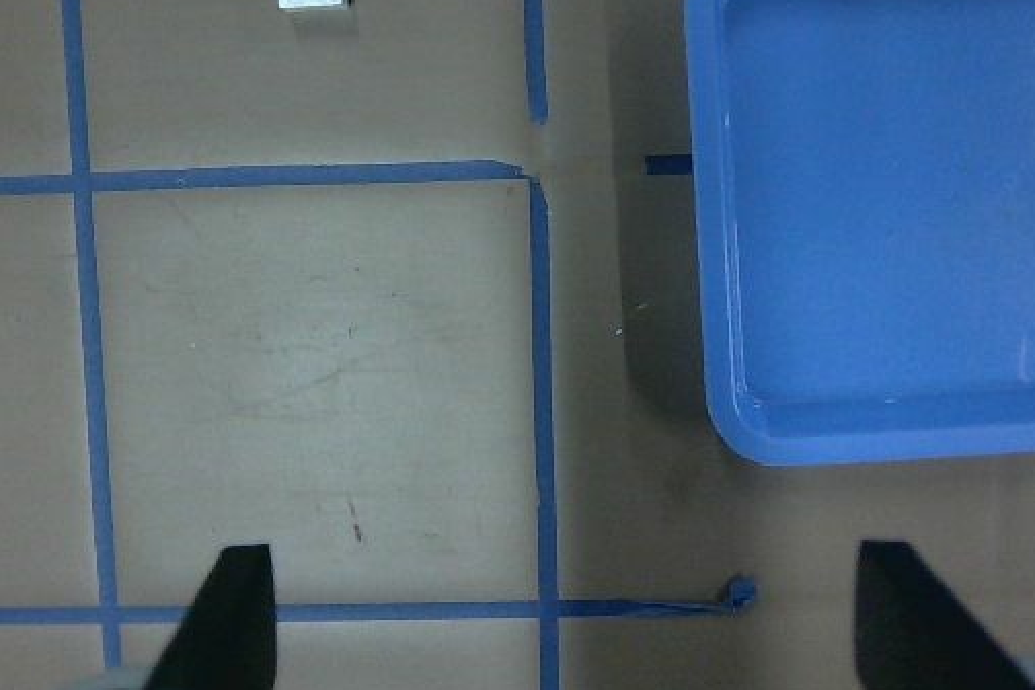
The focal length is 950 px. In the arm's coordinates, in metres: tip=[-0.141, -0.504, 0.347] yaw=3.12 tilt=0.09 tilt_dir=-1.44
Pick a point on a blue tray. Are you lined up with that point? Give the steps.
Blue tray: pixel (923, 85)
Where the gripper would land: (535, 306)
Error right in the picture ~ 0.201 m
Error up in the picture ~ 0.112 m
Picture right, in the arm's axes = (cos(yaw), sin(yaw)) = (cos(3.12), sin(3.12)) = (-1.000, 0.022)
Picture up, in the arm's axes = (-sin(yaw), cos(yaw)) = (-0.022, -1.000)
Move = error right * picture right + error up * picture up = 0.201 * (-1.000, 0.022) + 0.112 * (-0.022, -1.000) = (-0.203, -0.108) m
Target = tip + move = (-0.141, -0.504) + (-0.203, -0.108) = (-0.344, -0.612) m
Length of the move = sqrt((-0.203)**2 + (-0.108)**2) = 0.230 m
Lined up (within 0.02 m)? 0.230 >= 0.02, so no
